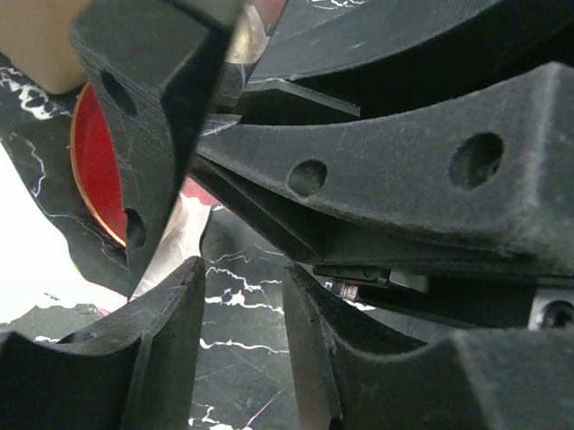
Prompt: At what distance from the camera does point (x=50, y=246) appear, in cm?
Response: 23.0 cm

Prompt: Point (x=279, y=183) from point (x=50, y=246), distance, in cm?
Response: 21.1 cm

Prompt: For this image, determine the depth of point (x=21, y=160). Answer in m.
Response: 0.234 m

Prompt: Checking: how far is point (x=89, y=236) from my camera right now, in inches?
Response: 9.3 in

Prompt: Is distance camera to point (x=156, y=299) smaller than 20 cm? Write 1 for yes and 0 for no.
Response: 1

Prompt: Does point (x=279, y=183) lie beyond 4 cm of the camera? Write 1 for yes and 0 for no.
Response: 1

